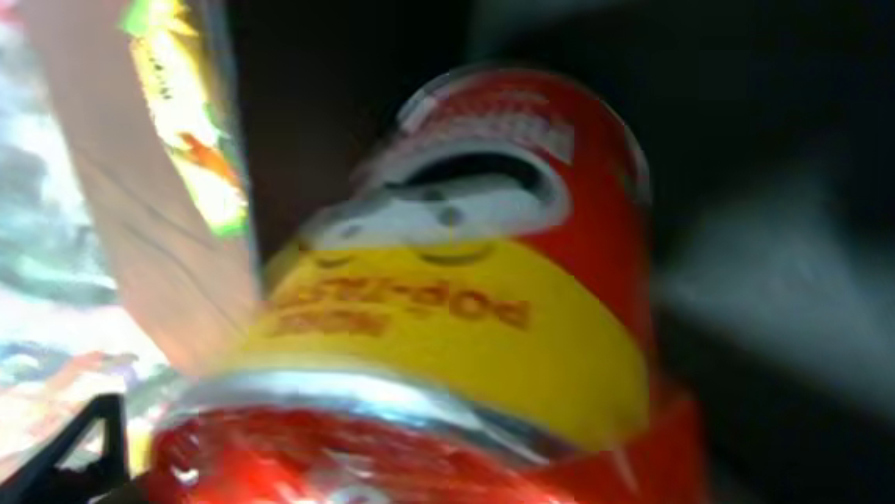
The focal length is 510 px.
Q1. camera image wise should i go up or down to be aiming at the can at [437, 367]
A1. up

